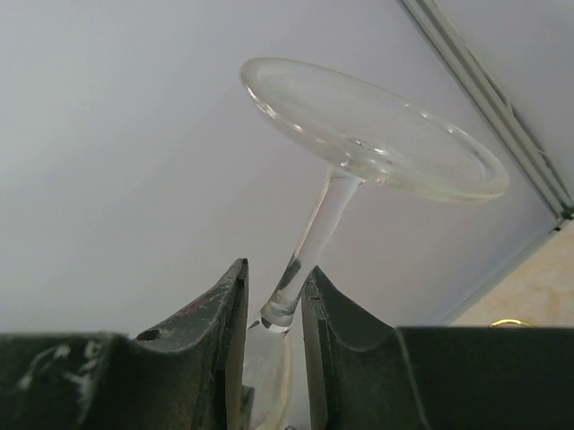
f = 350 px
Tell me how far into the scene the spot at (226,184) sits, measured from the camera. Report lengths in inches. 23.7in.
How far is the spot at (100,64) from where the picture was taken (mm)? 526mm.
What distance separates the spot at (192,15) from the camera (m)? 0.518m.
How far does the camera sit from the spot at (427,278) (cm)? 71.0cm.
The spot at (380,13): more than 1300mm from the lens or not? No.
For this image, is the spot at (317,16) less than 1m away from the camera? Yes.
